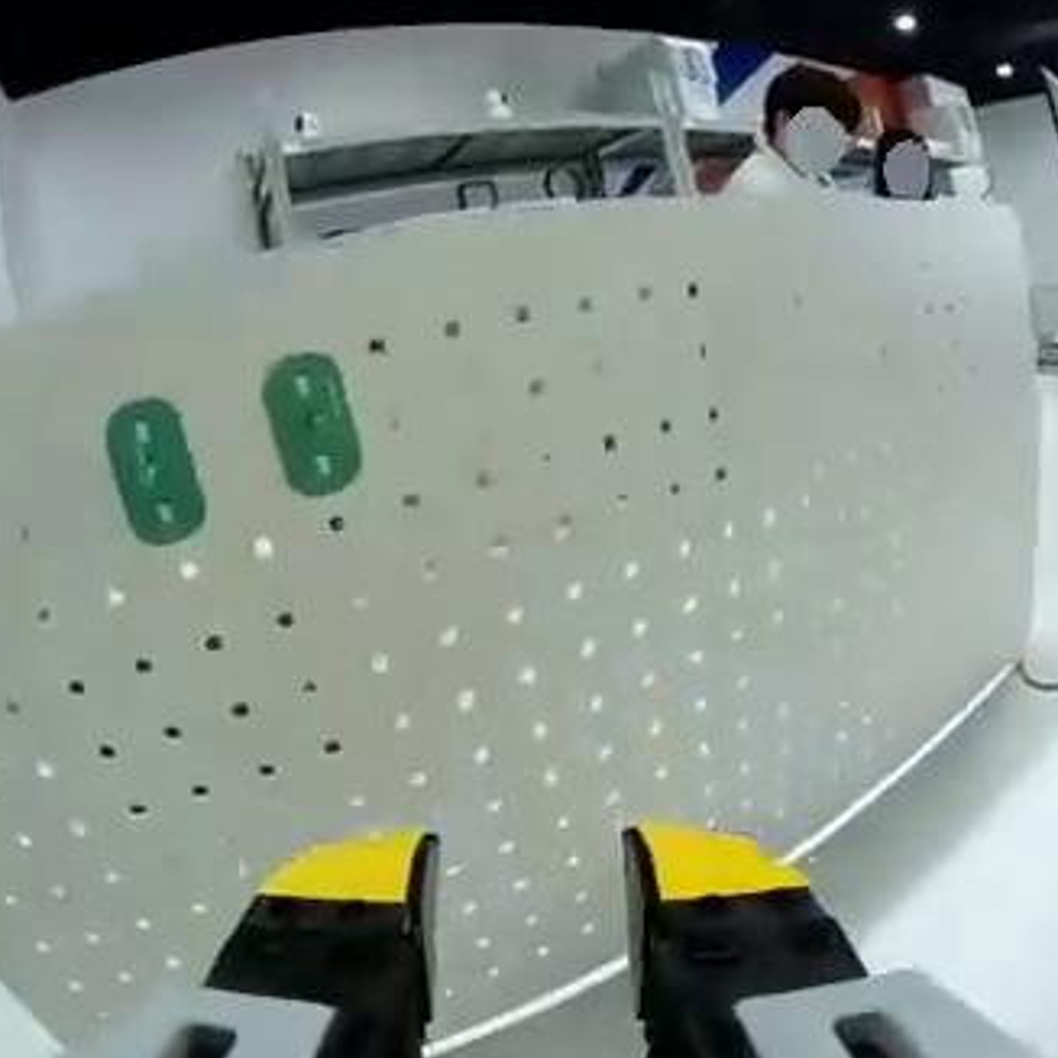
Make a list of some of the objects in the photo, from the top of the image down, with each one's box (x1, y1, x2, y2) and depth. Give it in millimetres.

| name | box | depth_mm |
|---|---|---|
| green plastic plate | [262, 353, 362, 498] | 204 |
| green plastic plate | [107, 398, 207, 547] | 189 |

